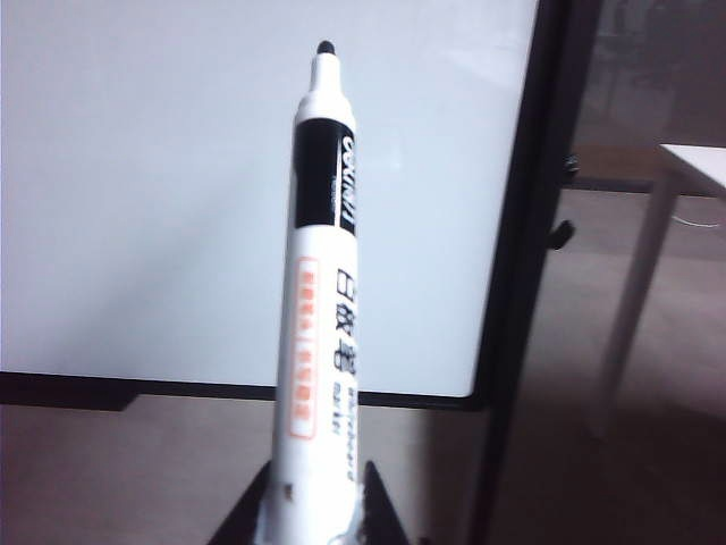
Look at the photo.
Of the marker pen near 322,260 and the white table leg near 635,307, which sits deeper in the scene?
The white table leg

Kindly provide the distance between the marker pen near 322,260 and pixel 229,148. I need it in inches.
About 12.4 inches

Kindly provide the distance between pixel 195,522 and the white table leg near 635,307. I need it in inches.
About 42.7 inches

How much farther from the camera is pixel 55,492 than pixel 199,338? I need it in inches.
About 29.2 inches

